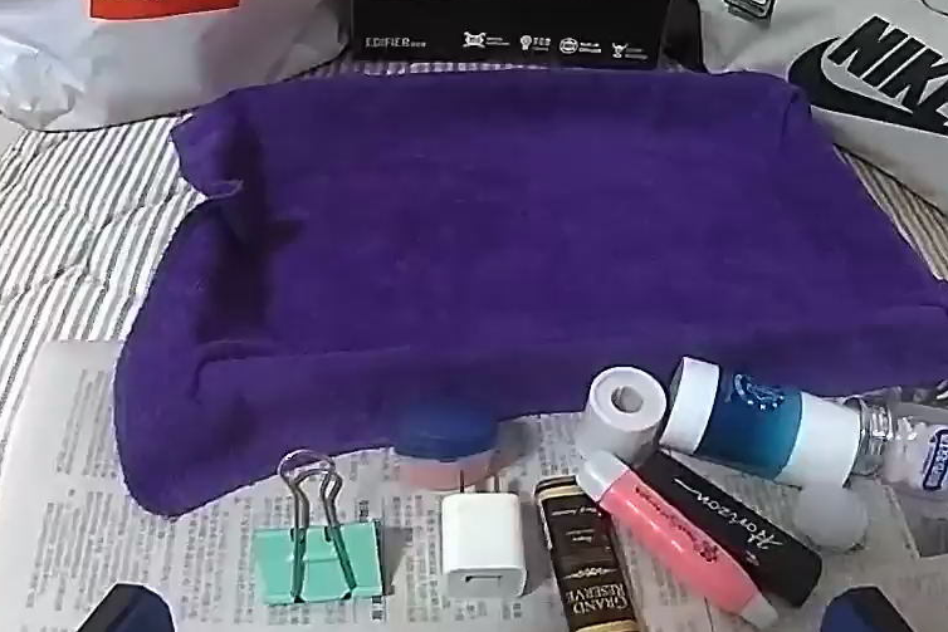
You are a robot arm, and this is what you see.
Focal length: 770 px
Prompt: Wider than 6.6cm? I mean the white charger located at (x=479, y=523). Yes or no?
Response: no

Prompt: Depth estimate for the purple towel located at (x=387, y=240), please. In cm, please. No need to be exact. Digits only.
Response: 36

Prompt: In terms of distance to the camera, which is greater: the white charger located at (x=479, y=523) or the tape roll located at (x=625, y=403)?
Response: tape roll

